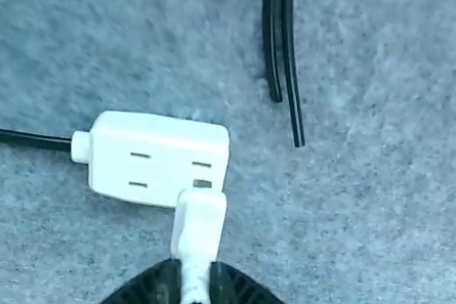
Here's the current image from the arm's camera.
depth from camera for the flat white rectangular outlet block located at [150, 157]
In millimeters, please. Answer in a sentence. The z-distance from the camera to the flat white rectangular outlet block located at [150, 157] is 166 millimeters.
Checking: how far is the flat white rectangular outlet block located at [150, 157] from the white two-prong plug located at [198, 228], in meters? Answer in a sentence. The white two-prong plug located at [198, 228] lies at a distance from the flat white rectangular outlet block located at [150, 157] of about 0.041 meters.
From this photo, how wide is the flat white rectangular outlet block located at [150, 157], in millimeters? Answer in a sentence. The flat white rectangular outlet block located at [150, 157] measures 34 millimeters across.
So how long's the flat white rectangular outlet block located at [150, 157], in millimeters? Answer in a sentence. Taking its longest dimension, the flat white rectangular outlet block located at [150, 157] measures about 58 millimeters.
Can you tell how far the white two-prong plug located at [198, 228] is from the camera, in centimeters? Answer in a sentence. The white two-prong plug located at [198, 228] is at a depth of 13.9 centimeters.
